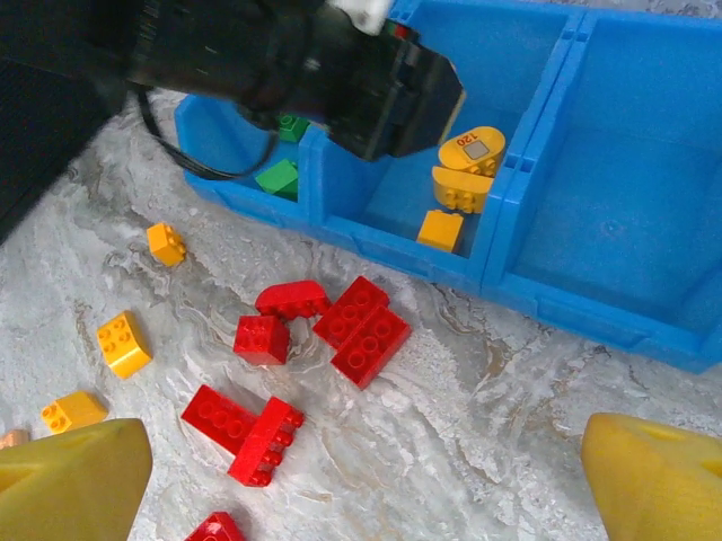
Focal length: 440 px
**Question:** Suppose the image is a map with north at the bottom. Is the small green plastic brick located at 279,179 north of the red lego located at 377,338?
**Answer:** no

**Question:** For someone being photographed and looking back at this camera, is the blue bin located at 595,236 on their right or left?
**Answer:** left

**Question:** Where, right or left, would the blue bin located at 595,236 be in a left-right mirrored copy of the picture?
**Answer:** left

